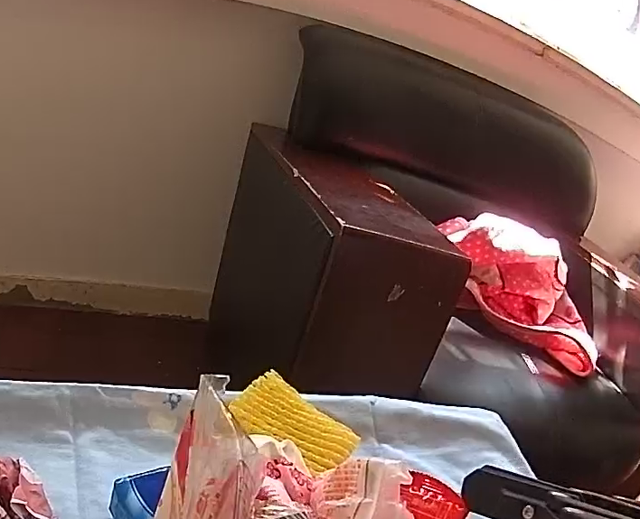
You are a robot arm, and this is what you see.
nearer the camera, the point at (473, 370) or the point at (11, 238): The point at (473, 370)
camera depth of the point at (350, 53): 112.3 centimetres
spatial distance the point at (350, 53) to the point at (526, 144): 45.7 centimetres
the point at (287, 119) or the point at (352, 416) farther away: The point at (287, 119)
the point at (81, 93) camera range: 111.1 centimetres
the point at (526, 144) depth from viewpoint: 125.2 centimetres
